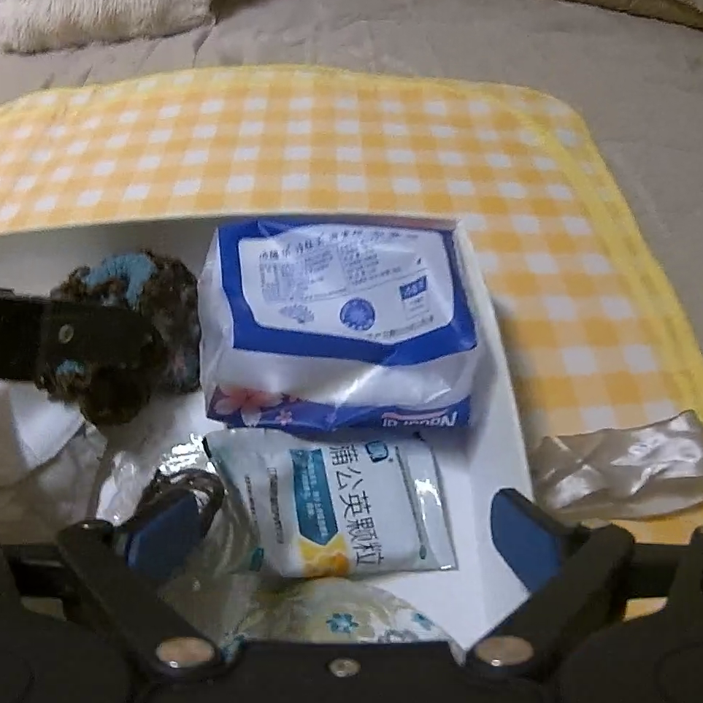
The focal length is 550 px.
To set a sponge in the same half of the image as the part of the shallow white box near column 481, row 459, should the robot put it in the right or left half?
Right.
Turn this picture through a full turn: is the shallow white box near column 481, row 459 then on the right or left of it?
Right.
